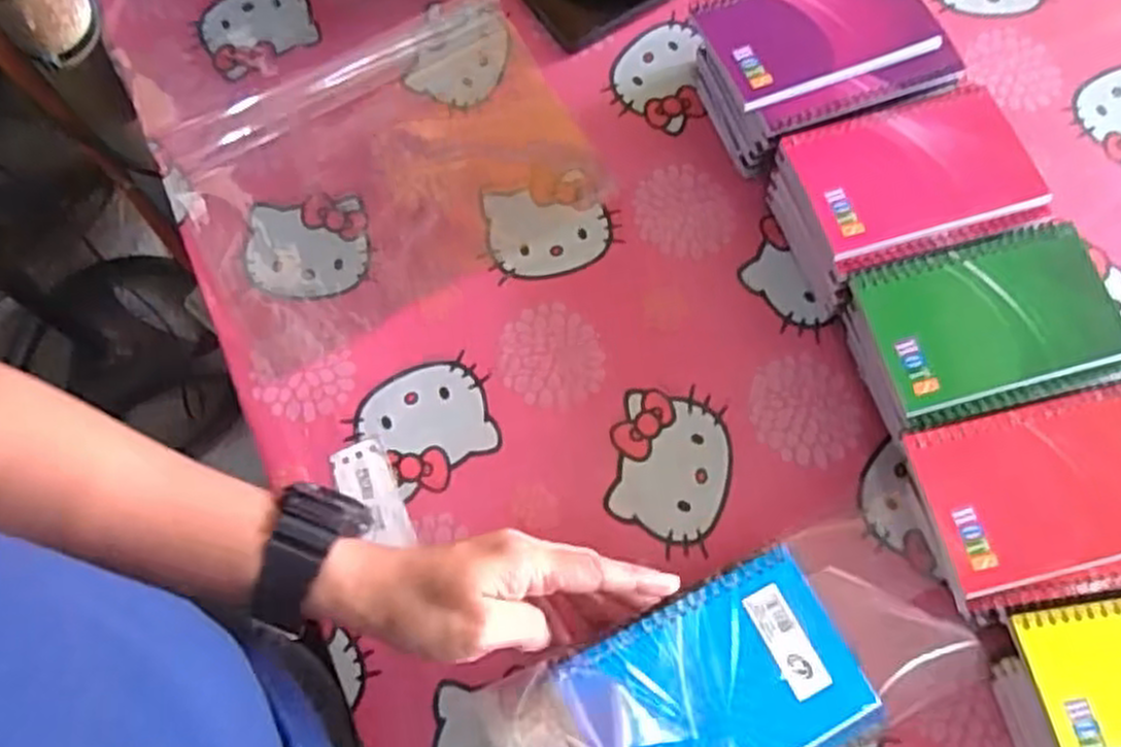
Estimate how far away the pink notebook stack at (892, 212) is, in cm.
49.2
